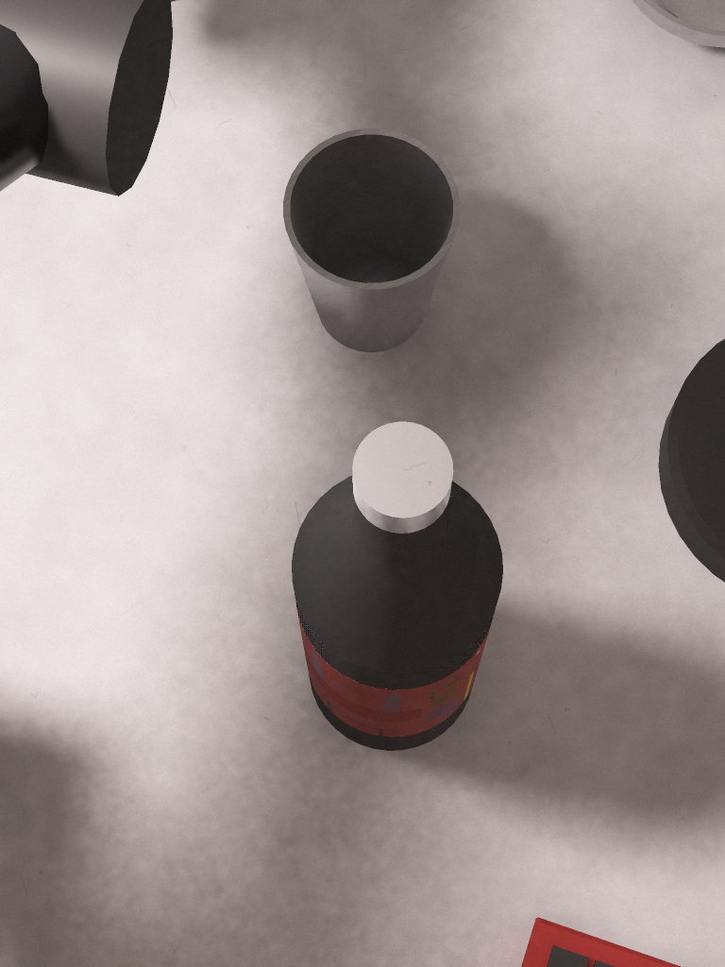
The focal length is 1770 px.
Camera-to-cup seen at [371, 233] range in centimeters?
=> About 85.2 cm
Is the point at [175, 959] or the bottle seen at [396, 591] the nearer one?
=> The bottle seen at [396, 591]
What is the depth value of the point at [633, 199] in centimeters?
=> About 88.1 cm
